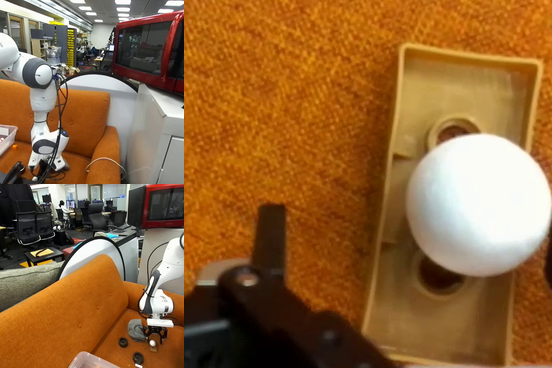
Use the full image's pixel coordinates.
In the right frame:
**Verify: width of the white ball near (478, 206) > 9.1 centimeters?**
no

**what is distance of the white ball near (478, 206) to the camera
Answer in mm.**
150 millimeters

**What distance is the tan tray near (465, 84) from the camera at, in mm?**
186 millimeters

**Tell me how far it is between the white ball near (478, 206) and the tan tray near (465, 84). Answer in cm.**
5.1 centimeters

